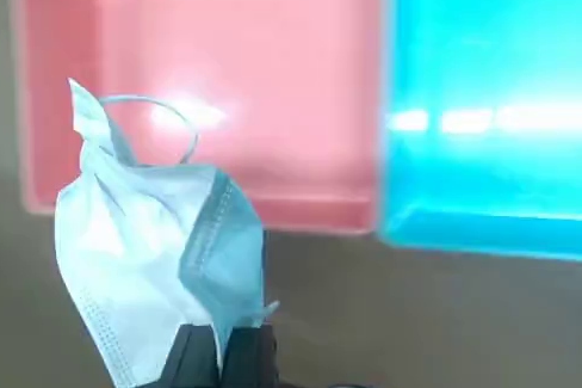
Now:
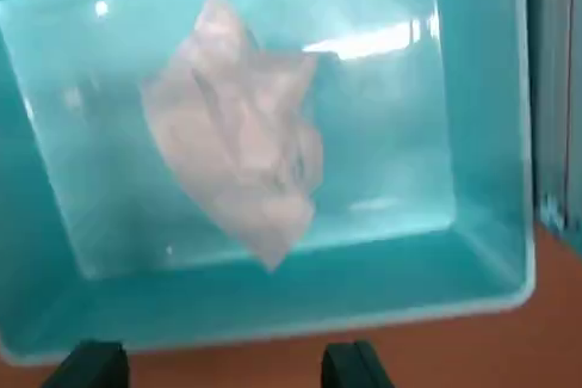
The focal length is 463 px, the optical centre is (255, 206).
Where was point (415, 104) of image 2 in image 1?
out of view
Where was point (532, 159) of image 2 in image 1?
out of view
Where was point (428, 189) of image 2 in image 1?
out of view
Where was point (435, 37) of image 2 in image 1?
out of view
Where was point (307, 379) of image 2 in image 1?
out of view
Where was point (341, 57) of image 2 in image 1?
out of view
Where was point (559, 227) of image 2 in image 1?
out of view
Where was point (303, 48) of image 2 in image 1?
out of view
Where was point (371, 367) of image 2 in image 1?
on the gripper
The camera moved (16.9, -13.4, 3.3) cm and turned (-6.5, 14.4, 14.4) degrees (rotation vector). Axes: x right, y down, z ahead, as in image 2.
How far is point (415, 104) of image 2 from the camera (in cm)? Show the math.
In image 1: out of view, so can't triangulate
Depth ≈ 31.2 cm
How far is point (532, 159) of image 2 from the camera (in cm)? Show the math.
In image 1: out of view, so can't triangulate
Depth ≈ 23.2 cm
